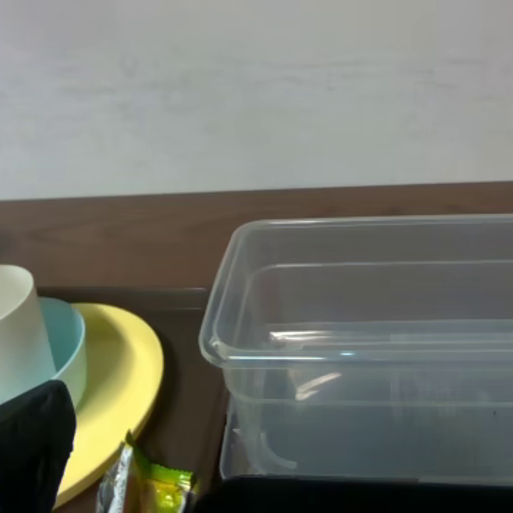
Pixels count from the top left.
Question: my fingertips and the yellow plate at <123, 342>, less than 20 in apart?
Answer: yes

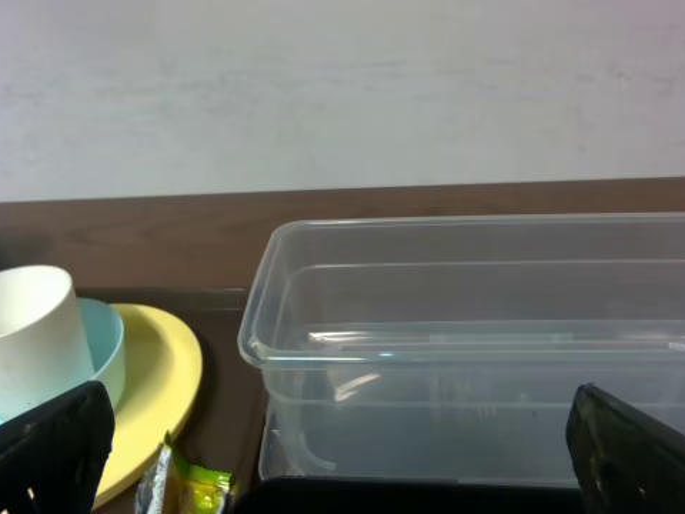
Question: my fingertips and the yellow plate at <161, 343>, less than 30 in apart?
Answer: yes

